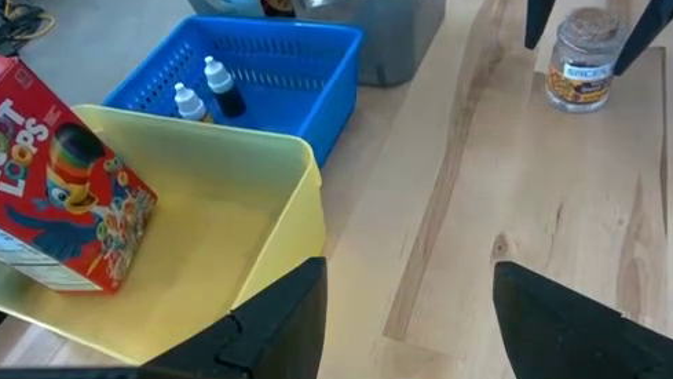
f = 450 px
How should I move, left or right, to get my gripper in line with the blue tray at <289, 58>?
Left
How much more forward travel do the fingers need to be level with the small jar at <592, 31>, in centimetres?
~18.8 cm
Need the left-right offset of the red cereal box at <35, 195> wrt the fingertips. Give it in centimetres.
17.7 cm to the left
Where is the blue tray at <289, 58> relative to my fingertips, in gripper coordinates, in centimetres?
7.2 cm to the left, 4.1 cm up, 25.2 cm forward
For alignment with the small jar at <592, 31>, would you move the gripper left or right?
Right
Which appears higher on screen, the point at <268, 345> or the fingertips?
The fingertips
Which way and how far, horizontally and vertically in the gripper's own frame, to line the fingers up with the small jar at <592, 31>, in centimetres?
12.2 cm to the right, 6.0 cm up
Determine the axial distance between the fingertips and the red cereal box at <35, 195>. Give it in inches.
~4.3 in
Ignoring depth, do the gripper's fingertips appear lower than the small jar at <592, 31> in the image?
Yes
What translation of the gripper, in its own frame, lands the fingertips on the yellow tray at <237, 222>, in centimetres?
9.8 cm to the left, 5.7 cm down, 17.0 cm forward
